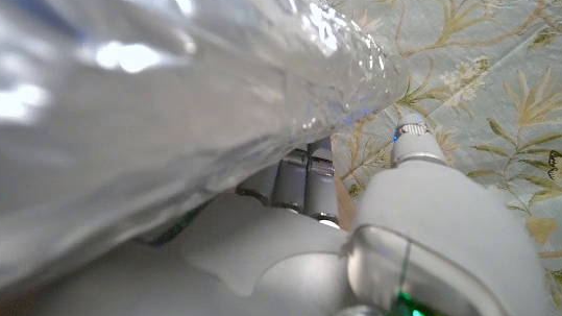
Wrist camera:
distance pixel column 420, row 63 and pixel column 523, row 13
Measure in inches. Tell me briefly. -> Pixel column 420, row 63 and pixel column 523, row 13 are 7.1 inches apart.
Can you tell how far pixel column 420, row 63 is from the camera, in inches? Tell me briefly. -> Along the camera's viewing axis, pixel column 420, row 63 is 18.3 inches out.
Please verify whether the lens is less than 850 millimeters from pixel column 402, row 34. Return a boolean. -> True
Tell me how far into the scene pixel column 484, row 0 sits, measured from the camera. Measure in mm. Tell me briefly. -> From the viewpoint of this photo, pixel column 484, row 0 is 406 millimeters away.
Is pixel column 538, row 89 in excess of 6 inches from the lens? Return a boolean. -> True
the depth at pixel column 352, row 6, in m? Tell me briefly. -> From the lens, pixel column 352, row 6 is about 0.550 meters away.
